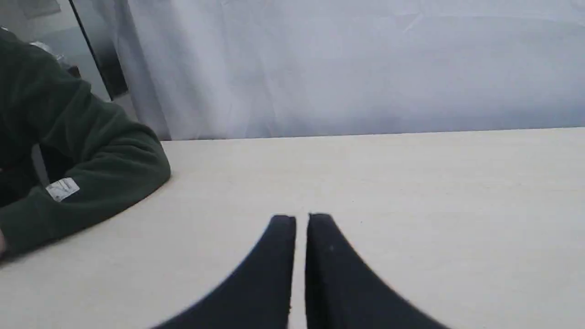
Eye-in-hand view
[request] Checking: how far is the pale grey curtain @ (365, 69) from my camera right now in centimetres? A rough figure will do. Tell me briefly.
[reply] Close to 72 cm.
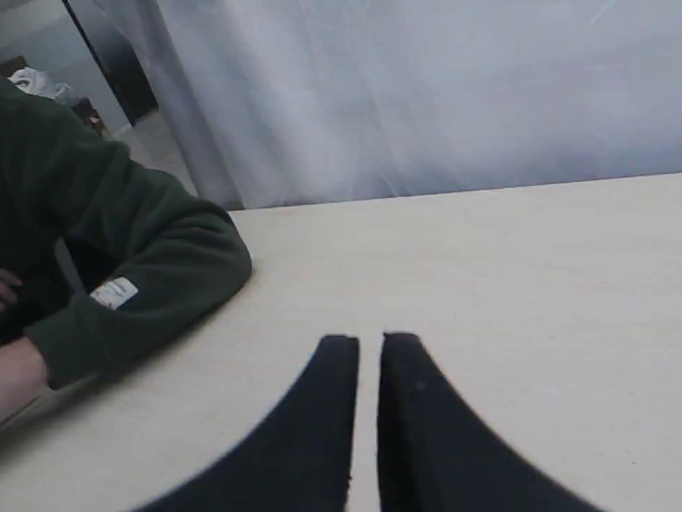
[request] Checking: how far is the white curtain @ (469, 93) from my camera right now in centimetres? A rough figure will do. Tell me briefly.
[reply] Close to 75 cm.
